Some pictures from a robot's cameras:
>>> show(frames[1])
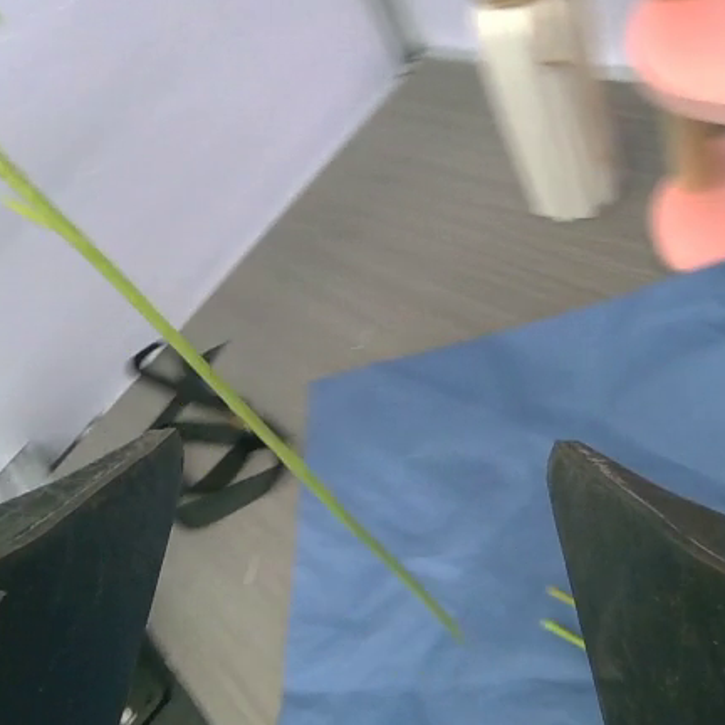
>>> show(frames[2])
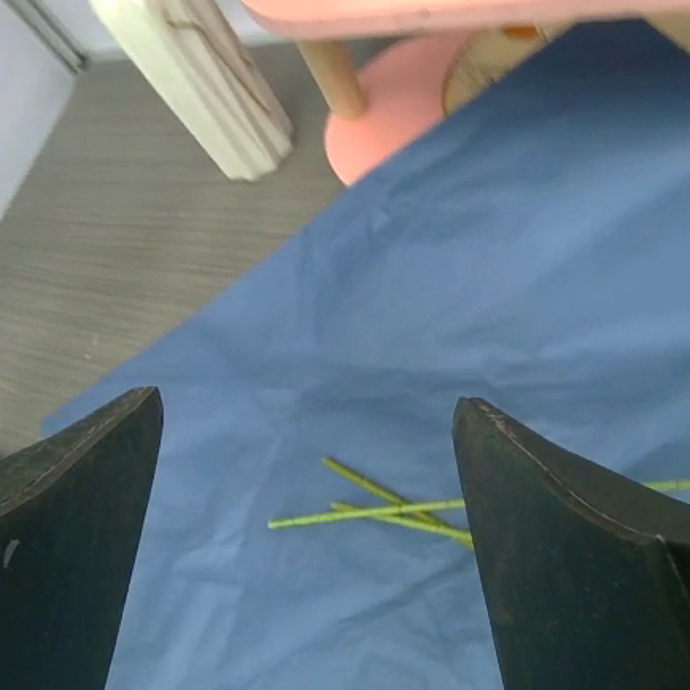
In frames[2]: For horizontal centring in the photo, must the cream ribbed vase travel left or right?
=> Right
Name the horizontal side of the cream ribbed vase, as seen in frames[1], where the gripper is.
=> Left
